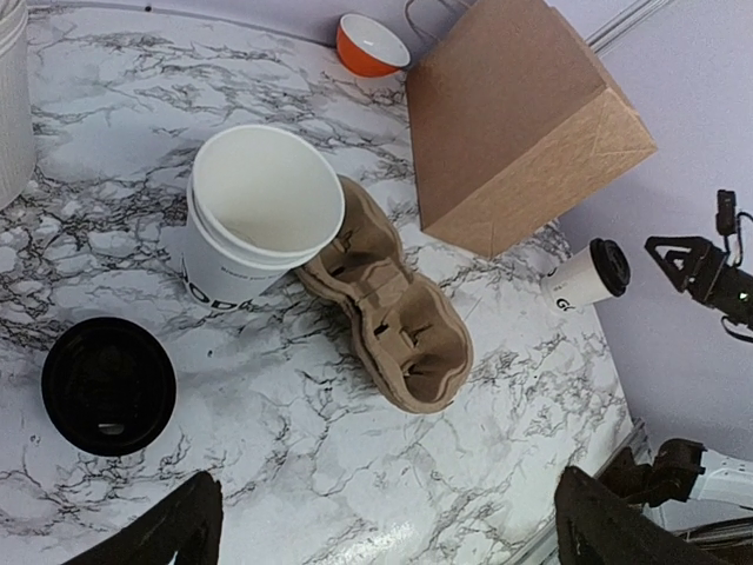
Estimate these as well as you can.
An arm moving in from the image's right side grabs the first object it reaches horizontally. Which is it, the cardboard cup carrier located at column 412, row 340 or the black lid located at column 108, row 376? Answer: the cardboard cup carrier
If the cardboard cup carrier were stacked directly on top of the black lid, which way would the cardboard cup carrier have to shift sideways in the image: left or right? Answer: left
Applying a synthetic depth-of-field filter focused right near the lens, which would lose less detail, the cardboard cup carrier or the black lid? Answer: the black lid
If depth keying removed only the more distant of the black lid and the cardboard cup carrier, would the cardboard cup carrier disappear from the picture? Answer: yes
